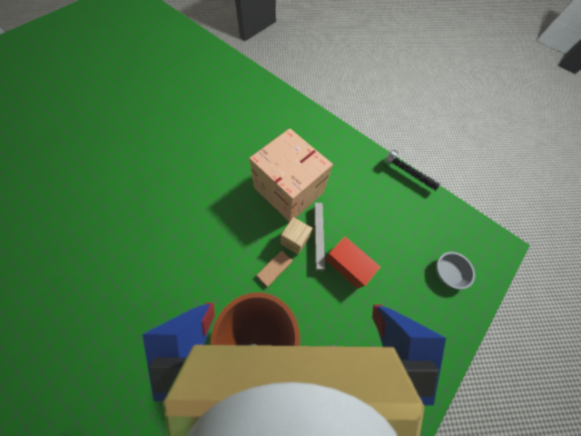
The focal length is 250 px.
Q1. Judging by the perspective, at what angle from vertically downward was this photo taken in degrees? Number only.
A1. 23

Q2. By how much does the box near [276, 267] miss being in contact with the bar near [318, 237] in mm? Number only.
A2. 33

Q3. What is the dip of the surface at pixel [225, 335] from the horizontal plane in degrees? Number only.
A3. 82

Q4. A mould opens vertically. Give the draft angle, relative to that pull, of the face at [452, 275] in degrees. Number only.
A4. 90

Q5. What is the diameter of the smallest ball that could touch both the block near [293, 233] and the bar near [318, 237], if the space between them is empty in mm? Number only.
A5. 8

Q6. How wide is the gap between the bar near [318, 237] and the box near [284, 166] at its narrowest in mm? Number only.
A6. 7

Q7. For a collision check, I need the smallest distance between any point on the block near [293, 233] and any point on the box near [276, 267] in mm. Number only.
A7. 9

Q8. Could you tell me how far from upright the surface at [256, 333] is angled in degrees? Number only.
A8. 90

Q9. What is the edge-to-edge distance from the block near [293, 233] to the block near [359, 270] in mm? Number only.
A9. 37

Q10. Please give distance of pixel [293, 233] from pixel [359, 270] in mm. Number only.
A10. 99

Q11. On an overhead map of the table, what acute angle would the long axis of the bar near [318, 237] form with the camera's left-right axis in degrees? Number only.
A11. 89

